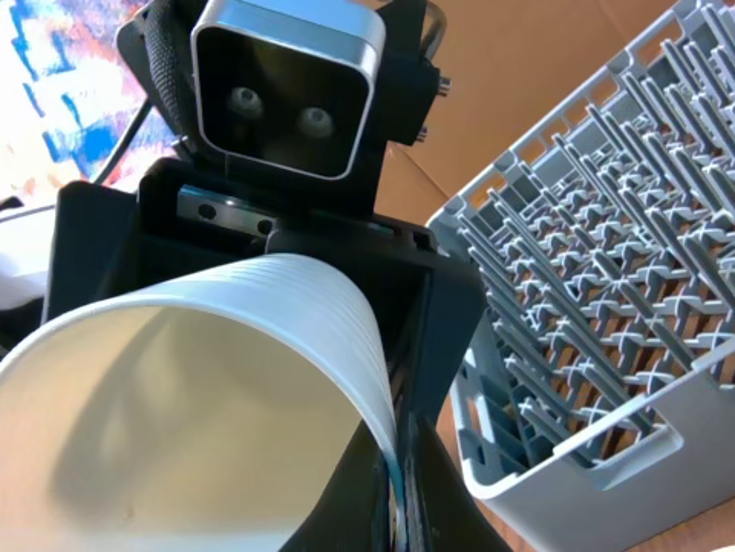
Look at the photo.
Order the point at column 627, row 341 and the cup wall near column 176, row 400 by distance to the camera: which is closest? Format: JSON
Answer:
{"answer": "cup wall near column 176, row 400"}
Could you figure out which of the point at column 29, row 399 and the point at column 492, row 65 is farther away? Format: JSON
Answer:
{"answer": "point at column 492, row 65"}
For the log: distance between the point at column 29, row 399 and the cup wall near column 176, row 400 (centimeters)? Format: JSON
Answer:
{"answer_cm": 3}
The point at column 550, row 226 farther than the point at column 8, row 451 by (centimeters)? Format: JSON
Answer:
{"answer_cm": 54}
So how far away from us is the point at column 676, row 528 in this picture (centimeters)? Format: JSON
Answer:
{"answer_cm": 31}
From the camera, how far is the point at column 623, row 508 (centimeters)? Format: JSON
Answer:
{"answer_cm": 31}
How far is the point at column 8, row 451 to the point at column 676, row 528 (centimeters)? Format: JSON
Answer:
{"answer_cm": 37}
